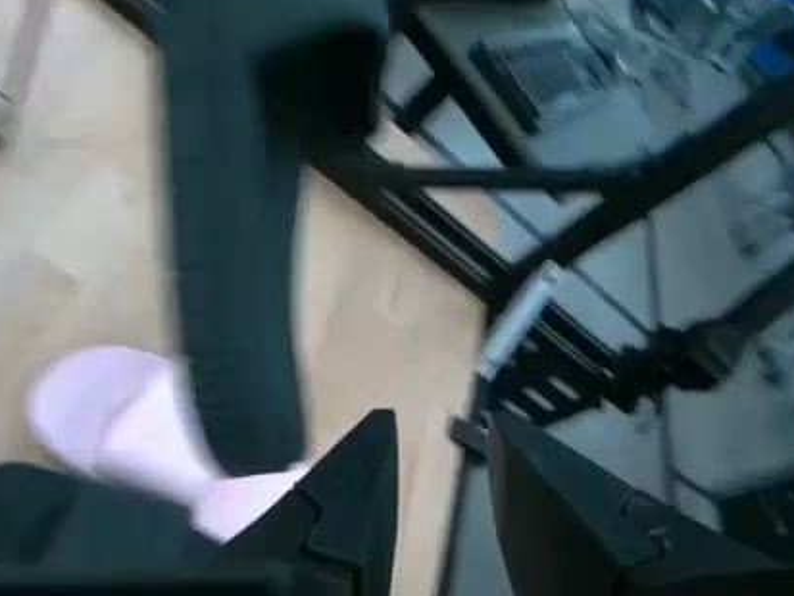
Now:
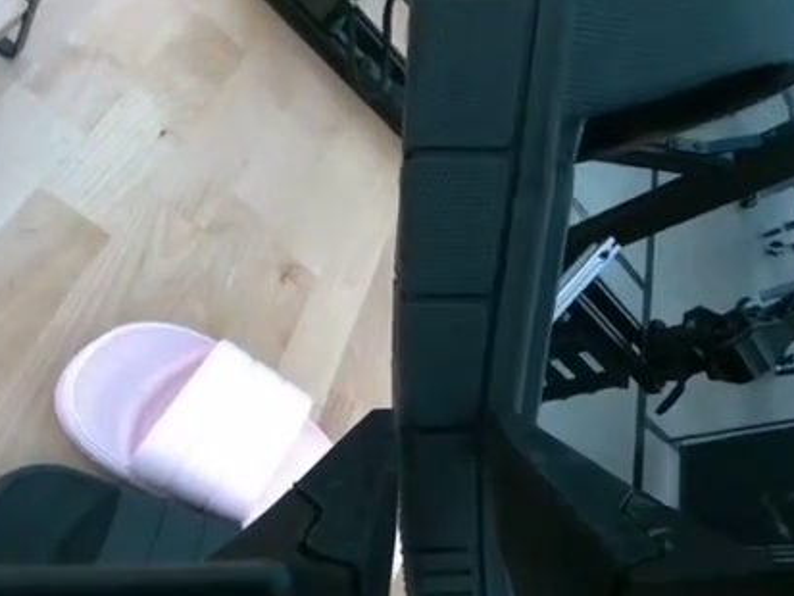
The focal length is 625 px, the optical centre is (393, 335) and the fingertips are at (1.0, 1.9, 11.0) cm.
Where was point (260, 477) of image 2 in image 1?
[209, 470]
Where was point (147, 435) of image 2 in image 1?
[111, 437]
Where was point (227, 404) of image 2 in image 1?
[180, 409]
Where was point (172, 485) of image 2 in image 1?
[129, 478]
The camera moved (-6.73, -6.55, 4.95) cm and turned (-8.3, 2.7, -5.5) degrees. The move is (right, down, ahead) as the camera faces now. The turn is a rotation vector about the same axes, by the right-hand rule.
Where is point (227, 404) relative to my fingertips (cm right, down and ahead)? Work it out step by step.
Match in image 1: (180, 409)
Lens distortion: small
Without the rotation = (180, 409) rotated by (8.3, -2.7, 5.5) degrees = (146, 296)
Disparity in y = 296 - 404 = -108 px
Pixels from centre = 296 - 335 = -39 px
Depth = (focal length * move down - pixels from centre * move ahead) / disparity = (625 * (-6.55) - (-39) * 4.95) / (-108) = (-4093.75 - (-193.05)) / (-108) = -3900.7 / (-108) = 36.1 cm
Right of the camera = (x - centre x) * depth / focal length = (227 - 393) * 36.1 / 625 = -9.6 cm
Down from the camera = (y - centre y) * depth / focal length = (404 - 335) * 36.1 / 625 = 4.0 cm
From the fingertips = (right, down, depth) - fingertips = (-9.6, 4.0, 36.1) - (1.0, 1.9, 11.0) = (-10.6, 2.1, 25.1) cm
Between the fingers? no
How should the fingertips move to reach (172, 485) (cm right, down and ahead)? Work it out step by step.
Match in image 1: (129, 478)
Lens distortion: small
Without the rotation = (129, 478) rotated by (8.3, -2.7, 5.5) degrees = (91, 360)
Disparity in y = 360 - 485 = -125 px
Pixels from centre = 360 - 335 = 25 px
Depth = (focal length * move down - pixels from centre * move ahead) / disparity = (625 * (-6.55) - 25 * 4.95) / (-125) = (-4093.75 - 123.75) / (-125) = -4217.5 / (-125) = 33.7 cm
Right of the camera = (x - centre x) * depth / focal length = (172 - 393) * 33.7 / 625 = -11.9 cm
Down from the camera = (y - centre y) * depth / focal length = (485 - 335) * 33.7 / 625 = 8.1 cm
From the fingertips = (right, down, depth) - fingertips = (-11.9, 8.1, 33.7) - (1.0, 1.9, 11.0) = (-12.9, 6.2, 22.7) cm
Between the fingers? no
